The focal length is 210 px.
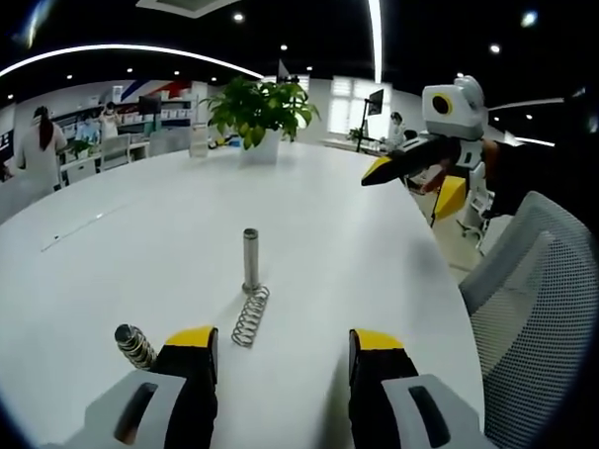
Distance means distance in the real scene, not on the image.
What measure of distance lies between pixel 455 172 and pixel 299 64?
6.011 m

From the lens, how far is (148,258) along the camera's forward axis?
0.613 feet

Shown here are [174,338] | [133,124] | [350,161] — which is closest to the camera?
[174,338]

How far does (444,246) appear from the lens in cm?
206.0

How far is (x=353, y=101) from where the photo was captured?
15.879ft

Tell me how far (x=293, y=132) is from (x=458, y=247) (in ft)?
8.263

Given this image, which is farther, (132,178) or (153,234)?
(132,178)

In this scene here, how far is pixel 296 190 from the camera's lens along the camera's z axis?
17.85 inches

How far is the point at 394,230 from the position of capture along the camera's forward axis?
32.6cm

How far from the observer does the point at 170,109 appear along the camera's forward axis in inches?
173.69

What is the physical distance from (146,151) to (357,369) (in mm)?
3244

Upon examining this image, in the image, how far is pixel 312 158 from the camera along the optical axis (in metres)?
0.969

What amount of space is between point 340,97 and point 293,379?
611.8 cm

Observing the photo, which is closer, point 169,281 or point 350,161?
point 169,281

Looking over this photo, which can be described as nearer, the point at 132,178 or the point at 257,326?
the point at 257,326

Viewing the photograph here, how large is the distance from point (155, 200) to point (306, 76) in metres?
6.327

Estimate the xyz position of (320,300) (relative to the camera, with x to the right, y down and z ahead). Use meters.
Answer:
(0.019, 0.066, 0.173)

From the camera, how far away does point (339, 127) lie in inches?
203.50

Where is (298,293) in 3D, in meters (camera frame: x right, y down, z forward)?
(-0.001, 0.061, 0.178)

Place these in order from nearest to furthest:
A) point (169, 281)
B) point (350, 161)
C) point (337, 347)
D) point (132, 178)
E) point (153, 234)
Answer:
point (337, 347)
point (169, 281)
point (153, 234)
point (132, 178)
point (350, 161)

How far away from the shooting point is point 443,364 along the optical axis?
109mm

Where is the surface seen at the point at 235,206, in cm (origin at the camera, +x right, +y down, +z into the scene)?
(-10.8, -3.2, 34.2)

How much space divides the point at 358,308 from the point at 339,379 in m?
0.071
